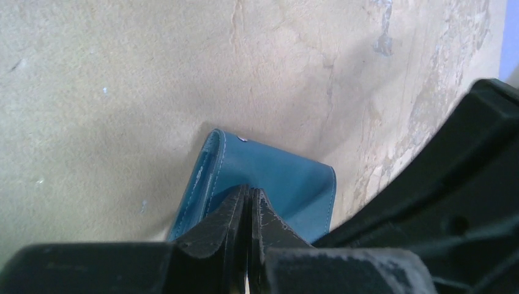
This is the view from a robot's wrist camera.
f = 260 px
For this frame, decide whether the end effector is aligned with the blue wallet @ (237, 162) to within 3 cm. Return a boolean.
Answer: True
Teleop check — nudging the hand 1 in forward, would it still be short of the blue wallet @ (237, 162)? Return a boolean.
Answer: False
